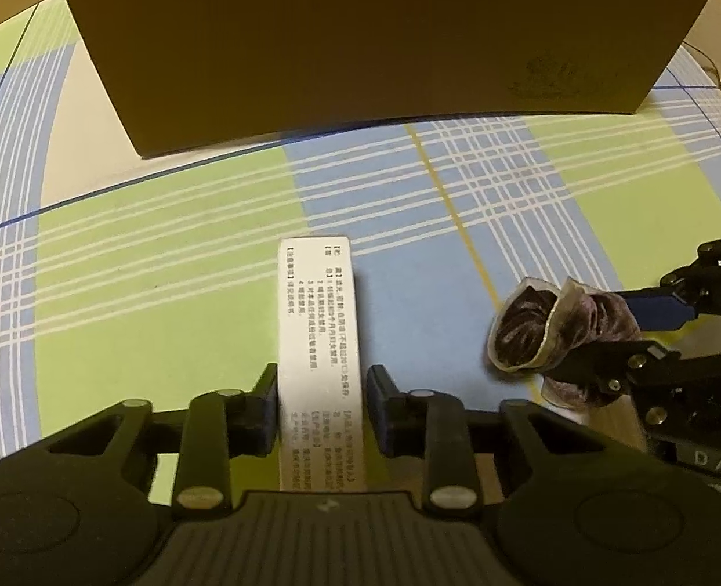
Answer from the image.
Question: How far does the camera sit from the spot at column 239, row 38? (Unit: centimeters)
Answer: 15.4 centimeters

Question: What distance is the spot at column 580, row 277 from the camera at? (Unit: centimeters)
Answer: 20.2 centimeters

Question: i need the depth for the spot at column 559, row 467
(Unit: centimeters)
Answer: 6.7 centimeters

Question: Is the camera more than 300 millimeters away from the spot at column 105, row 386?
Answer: nope

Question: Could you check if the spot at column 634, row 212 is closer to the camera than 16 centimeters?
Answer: nope

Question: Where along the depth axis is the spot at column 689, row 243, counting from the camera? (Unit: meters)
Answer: 0.218 meters

